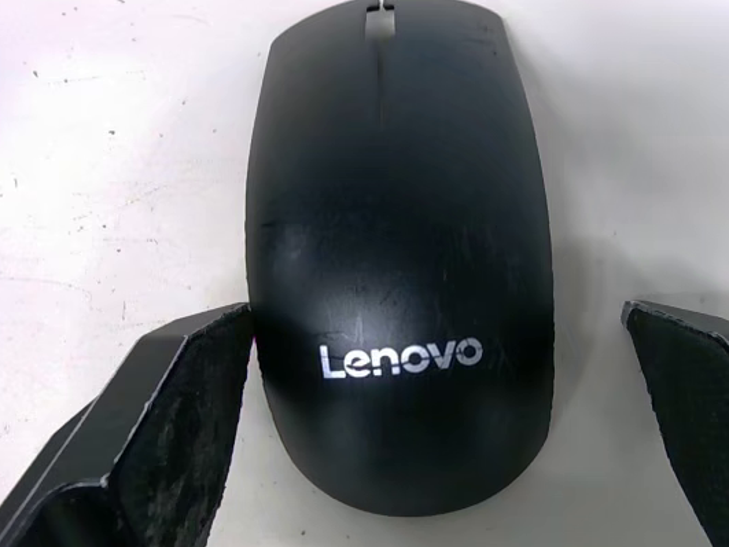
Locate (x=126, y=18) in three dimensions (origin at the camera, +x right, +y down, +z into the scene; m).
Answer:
(-0.059, -0.064, 0.137)

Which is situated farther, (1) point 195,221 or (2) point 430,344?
(1) point 195,221

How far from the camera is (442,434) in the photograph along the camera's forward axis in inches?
3.42

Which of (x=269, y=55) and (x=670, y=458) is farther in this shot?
(x=269, y=55)

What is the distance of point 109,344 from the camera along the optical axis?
0.120 metres

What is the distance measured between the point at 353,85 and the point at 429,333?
5.1 cm

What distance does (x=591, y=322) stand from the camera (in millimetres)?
107

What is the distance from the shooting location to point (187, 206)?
124 millimetres

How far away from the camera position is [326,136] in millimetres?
101

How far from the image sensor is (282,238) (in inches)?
3.82

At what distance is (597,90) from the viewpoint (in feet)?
0.389

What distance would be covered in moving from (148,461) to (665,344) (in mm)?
78

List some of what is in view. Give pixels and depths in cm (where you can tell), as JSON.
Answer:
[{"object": "mouse cover", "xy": [402, 241], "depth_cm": 9.0}, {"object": "table", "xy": [662, 125]}]

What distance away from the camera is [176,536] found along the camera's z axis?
6.7 cm

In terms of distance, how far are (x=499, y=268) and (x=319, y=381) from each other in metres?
0.035

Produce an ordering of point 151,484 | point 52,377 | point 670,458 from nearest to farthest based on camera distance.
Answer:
point 151,484 → point 670,458 → point 52,377

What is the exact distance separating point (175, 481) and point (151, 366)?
0.048 feet

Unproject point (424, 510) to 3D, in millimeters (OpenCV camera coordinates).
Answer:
(11, 41, 92)
